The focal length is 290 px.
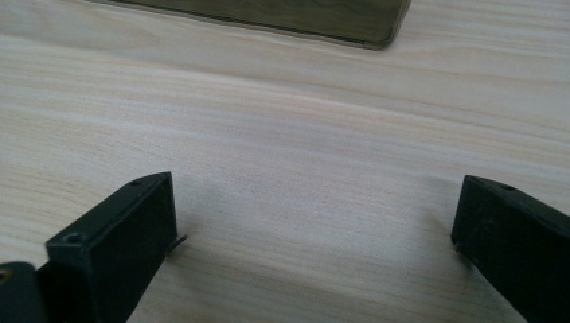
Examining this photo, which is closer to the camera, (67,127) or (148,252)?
(148,252)

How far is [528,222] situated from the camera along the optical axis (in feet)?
0.202

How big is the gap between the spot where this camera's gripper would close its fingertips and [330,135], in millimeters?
19

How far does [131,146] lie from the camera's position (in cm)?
11.3

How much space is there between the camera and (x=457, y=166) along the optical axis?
0.357 feet

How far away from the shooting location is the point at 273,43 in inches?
5.44

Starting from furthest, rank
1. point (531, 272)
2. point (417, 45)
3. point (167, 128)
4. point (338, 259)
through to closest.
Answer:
1. point (417, 45)
2. point (167, 128)
3. point (338, 259)
4. point (531, 272)

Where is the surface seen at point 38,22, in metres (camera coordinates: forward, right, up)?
(0.146, -0.123, 0.070)

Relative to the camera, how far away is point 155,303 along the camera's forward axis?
0.288 ft

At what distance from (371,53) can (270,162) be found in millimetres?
73

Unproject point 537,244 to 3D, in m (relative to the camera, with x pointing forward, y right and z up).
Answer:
(0.060, 0.052, -0.017)

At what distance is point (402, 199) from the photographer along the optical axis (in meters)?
0.103

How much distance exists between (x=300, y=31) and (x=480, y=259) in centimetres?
11.5

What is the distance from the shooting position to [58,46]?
0.453 ft

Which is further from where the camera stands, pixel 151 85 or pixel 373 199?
pixel 151 85

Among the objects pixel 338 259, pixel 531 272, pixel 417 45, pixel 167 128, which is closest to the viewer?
pixel 531 272

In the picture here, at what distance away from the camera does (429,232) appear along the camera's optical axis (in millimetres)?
98

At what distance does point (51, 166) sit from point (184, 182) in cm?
5.2

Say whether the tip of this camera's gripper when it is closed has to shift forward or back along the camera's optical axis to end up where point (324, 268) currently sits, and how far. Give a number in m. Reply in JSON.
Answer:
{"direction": "back", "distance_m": 0.020}

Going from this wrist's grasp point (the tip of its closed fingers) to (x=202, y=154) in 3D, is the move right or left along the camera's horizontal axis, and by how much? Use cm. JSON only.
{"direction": "left", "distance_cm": 4.0}

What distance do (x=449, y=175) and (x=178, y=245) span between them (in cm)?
9.9

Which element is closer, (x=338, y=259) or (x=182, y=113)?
(x=338, y=259)

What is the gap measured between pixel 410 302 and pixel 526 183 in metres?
0.063

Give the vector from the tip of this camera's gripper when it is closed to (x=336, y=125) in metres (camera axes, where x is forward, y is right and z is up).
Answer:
(0.004, 0.012, 0.021)

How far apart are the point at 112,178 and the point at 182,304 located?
5.3cm

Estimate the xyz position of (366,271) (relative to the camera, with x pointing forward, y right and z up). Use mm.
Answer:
(92, 26, -35)

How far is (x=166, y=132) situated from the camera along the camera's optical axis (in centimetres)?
11.6
